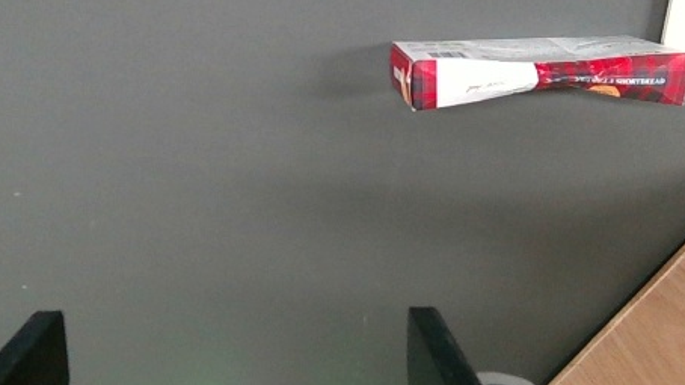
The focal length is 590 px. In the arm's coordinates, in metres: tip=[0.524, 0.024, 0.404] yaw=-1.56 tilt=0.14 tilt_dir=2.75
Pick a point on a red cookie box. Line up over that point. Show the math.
Red cookie box: pixel (540, 74)
Where the gripper would land: (282, 59)
Gap right in the picture: about 0.194 m
Gap up in the picture: about 0.008 m (measured parallel to the ground, though from here the point appears below the landing spot)
Picture right, in the arm's axes = (cos(yaw), sin(yaw)) = (cos(-1.56), sin(-1.56)) = (0.011, -1.000)
Picture up, in the arm's axes = (-sin(yaw), cos(yaw)) = (1.000, 0.011)
Move = gap right * picture right + gap up * picture up = 0.194 * (0.011, -1.000) + 0.008 * (1.000, 0.011) = (0.010, -0.194) m
Target = tip + move = (0.524, 0.024) + (0.010, -0.194) = (0.534, -0.170) m
Distance to move = sqrt(0.010^2 + (-0.194)^2) = 0.194 m
Lined up to begin with (within 0.02 m)? 0.194 >= 0.02, so no
